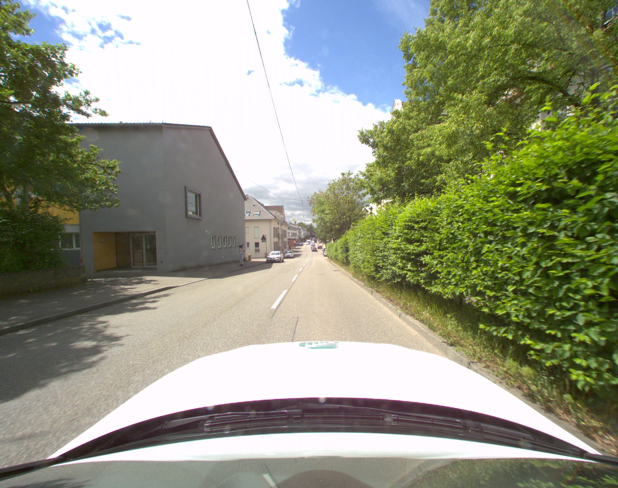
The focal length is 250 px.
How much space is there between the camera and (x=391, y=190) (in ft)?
34.2

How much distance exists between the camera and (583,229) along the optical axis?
1813mm

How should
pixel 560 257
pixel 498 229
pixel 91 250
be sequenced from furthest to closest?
pixel 91 250 > pixel 498 229 > pixel 560 257

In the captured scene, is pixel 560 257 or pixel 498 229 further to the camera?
pixel 498 229

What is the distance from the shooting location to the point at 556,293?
6.40ft

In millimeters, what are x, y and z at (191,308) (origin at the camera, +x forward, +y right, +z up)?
(6691, -3165, -1736)

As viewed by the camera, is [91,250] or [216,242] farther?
[216,242]

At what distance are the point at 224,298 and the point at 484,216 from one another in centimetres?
729

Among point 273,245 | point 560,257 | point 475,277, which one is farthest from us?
point 273,245

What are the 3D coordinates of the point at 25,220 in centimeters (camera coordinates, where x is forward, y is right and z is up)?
(925, -1030, 85)

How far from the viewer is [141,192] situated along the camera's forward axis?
1692 cm

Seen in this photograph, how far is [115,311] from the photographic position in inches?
272

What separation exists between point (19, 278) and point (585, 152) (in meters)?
13.9

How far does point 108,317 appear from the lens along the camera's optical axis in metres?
6.04

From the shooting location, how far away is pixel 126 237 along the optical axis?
20172 mm

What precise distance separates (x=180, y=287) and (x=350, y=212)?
1348 centimetres

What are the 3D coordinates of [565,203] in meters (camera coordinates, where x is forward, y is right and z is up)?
(1.98, 2.12, 0.33)

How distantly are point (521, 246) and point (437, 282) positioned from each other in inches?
74.3

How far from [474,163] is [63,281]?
14086 mm

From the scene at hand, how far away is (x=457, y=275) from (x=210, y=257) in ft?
76.9

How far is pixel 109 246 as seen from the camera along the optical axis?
60.5 feet

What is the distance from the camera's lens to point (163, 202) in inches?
664

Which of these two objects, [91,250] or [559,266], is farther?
[91,250]
